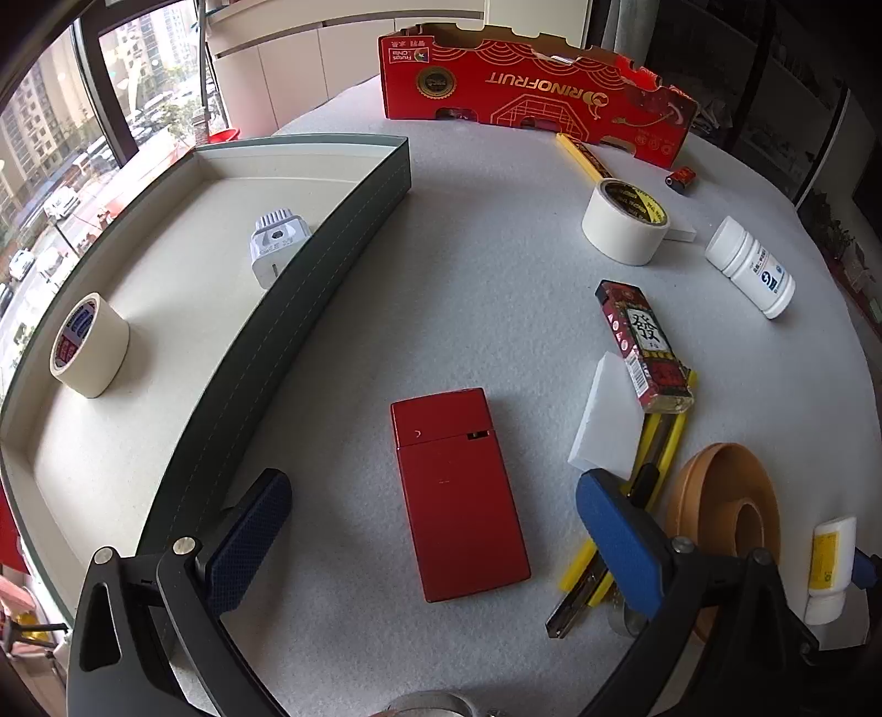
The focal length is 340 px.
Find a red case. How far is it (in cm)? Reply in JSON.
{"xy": [469, 549], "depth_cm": 9.3}
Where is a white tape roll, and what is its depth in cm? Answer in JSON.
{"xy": [626, 222], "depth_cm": 13.9}
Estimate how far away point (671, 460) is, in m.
0.112
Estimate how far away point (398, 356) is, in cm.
13.4
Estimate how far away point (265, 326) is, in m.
0.107
